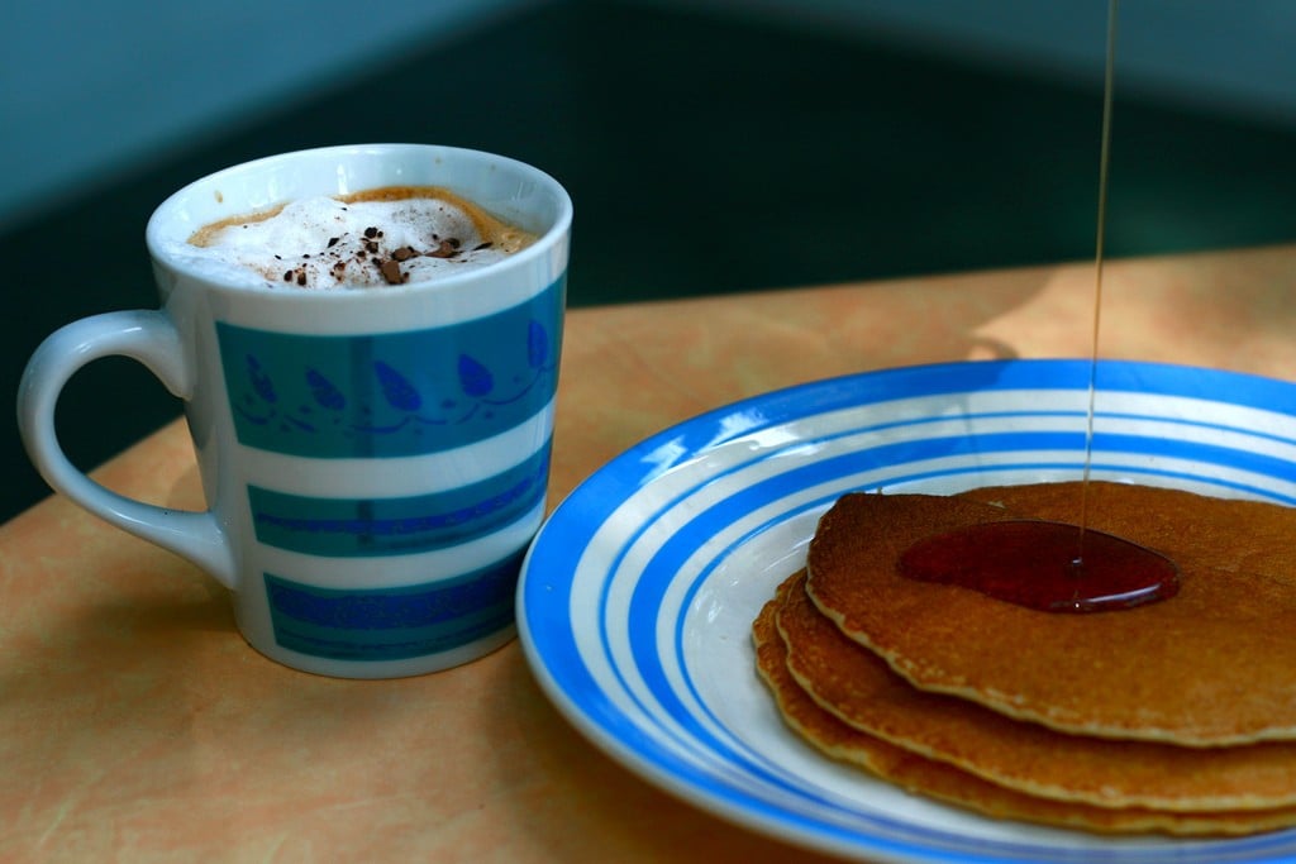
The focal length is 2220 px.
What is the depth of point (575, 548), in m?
0.461
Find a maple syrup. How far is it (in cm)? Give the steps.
Pixel: (1044, 566)
Opposite edges: (905, 553), (1177, 580)
Span in pixels = sqrt((1177 - 905)^2 + (580 - 553)^2) = 273 px
Actual span: about 5.5 cm
Distance from the camera = focal length * actual span / span in pixels = 2220 * 5.5 / 273 = 44.7 cm
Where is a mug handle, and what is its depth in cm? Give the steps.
Pixel: (75, 483)
Opposite edges: (67, 325), (228, 587)
Span in pixels = sqrt((228 - 67)^2 + (587 - 325)^2) = 308 px
Actual span: about 6.1 cm
Distance from the camera = focal length * actual span / span in pixels = 2220 * 6.1 / 308 = 44.0 cm
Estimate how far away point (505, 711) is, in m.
0.449
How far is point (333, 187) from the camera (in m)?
0.492
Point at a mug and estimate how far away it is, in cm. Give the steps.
Pixel: (344, 420)
Opposite edges: (322, 152), (368, 677)
Span in pixels = sqrt((368 - 322)^2 + (677 - 152)^2) = 527 px
Actual span: about 10.6 cm
Distance from the camera = focal length * actual span / span in pixels = 2220 * 10.6 / 527 = 44.7 cm
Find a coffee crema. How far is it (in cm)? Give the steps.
Pixel: (361, 238)
Opposite edges: (190, 247), (534, 235)
Span in pixels = sqrt((534 - 190)^2 + (247 - 235)^2) = 344 px
Actual span: about 7.4 cm
Distance from the camera = focal length * actual span / span in pixels = 2220 * 7.4 / 344 = 47.8 cm
